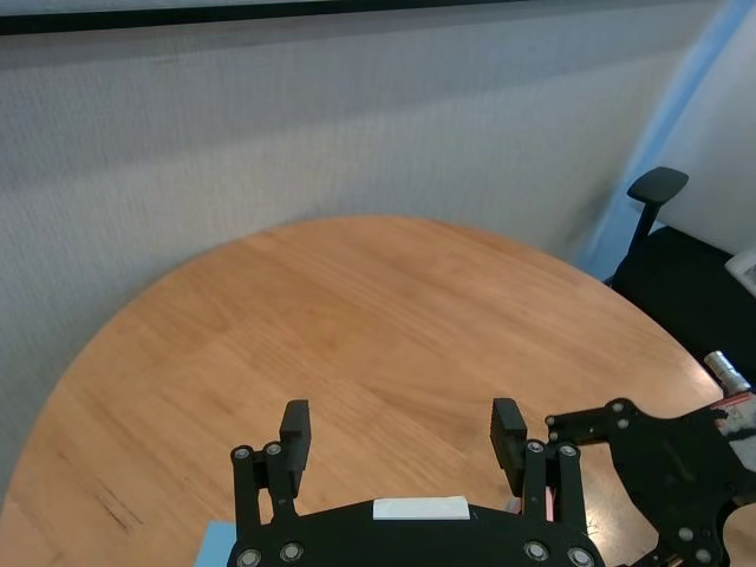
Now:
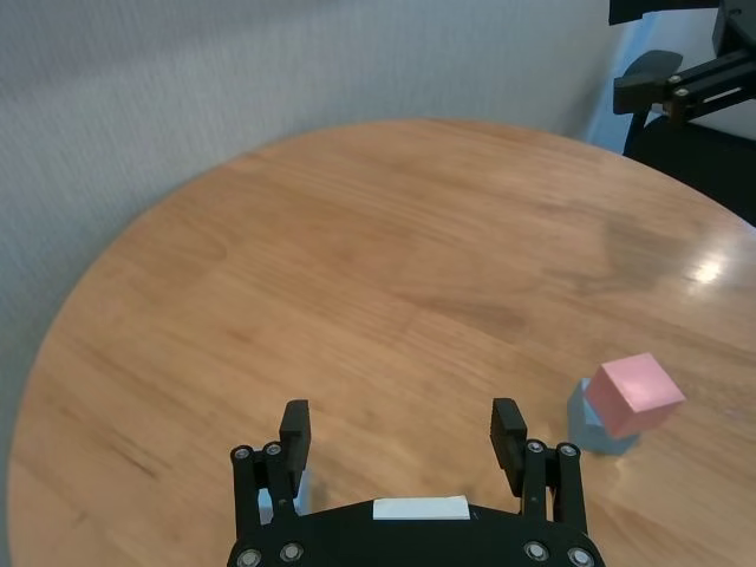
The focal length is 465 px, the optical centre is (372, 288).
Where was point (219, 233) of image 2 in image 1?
[225, 305]
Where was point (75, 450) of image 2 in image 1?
[63, 493]
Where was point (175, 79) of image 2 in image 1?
[211, 169]
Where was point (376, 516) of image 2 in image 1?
on the gripper
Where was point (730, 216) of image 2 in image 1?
[685, 356]
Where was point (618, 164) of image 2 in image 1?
[593, 289]
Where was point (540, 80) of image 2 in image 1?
[549, 184]
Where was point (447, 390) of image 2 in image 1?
[395, 487]
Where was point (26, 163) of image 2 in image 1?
[73, 228]
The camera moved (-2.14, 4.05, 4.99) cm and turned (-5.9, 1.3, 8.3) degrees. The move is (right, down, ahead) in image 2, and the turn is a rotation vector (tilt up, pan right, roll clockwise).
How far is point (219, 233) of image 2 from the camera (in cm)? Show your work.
Same point in image 1: (225, 305)
Lens distortion: small
Without the rotation = (225, 305) rotated by (5.9, -1.3, -8.3) degrees = (214, 279)
Disparity in y = 279 - 233 = 46 px
Pixels from centre = 279 - 288 = -9 px
Depth = (focal length × move down - pixels from centre × move ahead) / disparity = (465 × 4.05 - (-9) × 4.99) / 46 = (1883.25 - (-44.91)) / 46 = 1928.16 / 46 = 41.9 cm
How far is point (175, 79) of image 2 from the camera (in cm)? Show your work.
Same point in image 1: (211, 169)
Lens distortion: small
Without the rotation = (211, 169) rotated by (5.9, -1.3, -8.3) degrees = (174, 142)
Disparity in y = 142 - 79 = 63 px
Pixels from centre = 142 - 288 = -146 px
Depth = (focal length × move down - pixels from centre × move ahead) / disparity = (465 × 4.05 - (-146) × 4.99) / 63 = (1883.25 - (-728.54)) / 63 = 2611.79 / 63 = 41.5 cm
